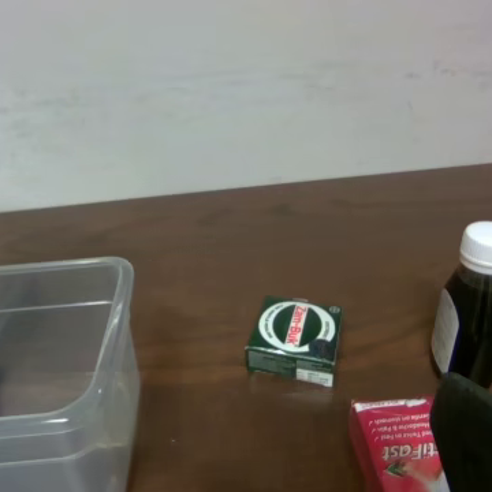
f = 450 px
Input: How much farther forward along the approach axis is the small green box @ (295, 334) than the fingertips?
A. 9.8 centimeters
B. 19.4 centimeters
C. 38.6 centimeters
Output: B
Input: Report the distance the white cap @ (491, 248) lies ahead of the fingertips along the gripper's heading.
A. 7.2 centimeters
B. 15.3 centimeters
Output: B
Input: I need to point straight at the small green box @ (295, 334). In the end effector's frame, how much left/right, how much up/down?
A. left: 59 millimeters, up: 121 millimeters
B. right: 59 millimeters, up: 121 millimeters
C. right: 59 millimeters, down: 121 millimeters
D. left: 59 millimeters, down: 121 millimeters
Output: C
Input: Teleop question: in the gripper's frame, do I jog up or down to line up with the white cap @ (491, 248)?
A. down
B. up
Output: A
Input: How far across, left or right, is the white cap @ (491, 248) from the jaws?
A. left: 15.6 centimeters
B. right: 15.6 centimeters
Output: B
